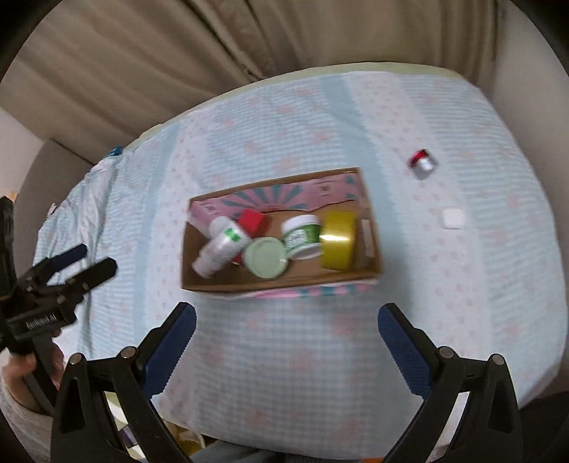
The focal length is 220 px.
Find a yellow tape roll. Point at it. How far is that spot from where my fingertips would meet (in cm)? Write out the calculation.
Where the fingertips would meet: pixel (287, 302), depth ≈ 12.9 cm
Yellow tape roll: pixel (338, 229), depth ≈ 29.4 cm
Forward = object depth − fingertip depth = 29.4 − 12.9 = 16.5 cm
Right of the fingertips ≈ 7.2 cm
Down from the fingertips ≈ -5.5 cm
Distance = √(forward² + right² + down²) = √(16.5² + 7.2² + (-5.5)²) = 18.8 cm
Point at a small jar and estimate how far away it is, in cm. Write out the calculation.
Pixel: (301, 230)
Edge pixels: (298, 215), (306, 258)
Span in the image = √((306 − 298)² + (258 − 215)²) = 44 px
Real span ≈ 7.3 cm
Depth = focal length × real span ÷ span in the image = 220 × 7.3 ÷ 44 = 36.5 cm
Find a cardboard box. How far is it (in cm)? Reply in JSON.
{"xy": [234, 279], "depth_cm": 41.5}
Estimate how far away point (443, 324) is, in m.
0.283
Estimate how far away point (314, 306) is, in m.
0.362
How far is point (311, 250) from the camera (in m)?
0.347
